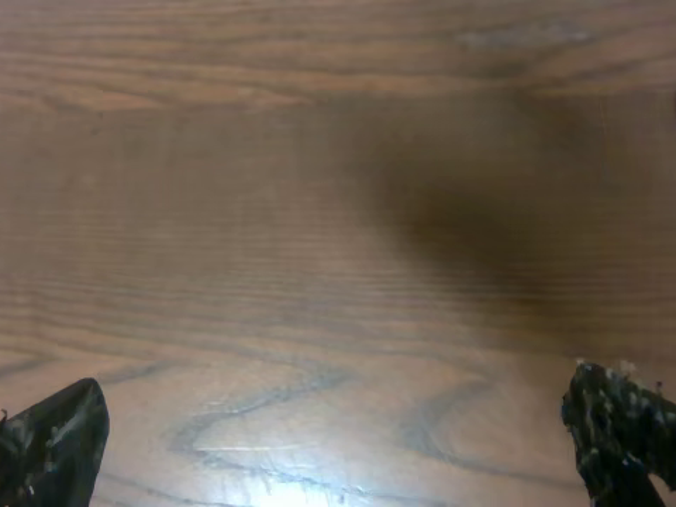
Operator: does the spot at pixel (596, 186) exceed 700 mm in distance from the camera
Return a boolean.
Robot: false
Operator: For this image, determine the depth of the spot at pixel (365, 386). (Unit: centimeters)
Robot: 27.0 cm
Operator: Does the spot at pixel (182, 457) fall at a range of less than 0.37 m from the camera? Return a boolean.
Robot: true
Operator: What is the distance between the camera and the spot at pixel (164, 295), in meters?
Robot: 0.294 m
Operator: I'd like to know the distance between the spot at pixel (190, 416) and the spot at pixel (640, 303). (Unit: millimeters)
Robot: 273 mm
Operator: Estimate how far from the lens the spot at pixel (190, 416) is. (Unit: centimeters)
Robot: 27.6 cm
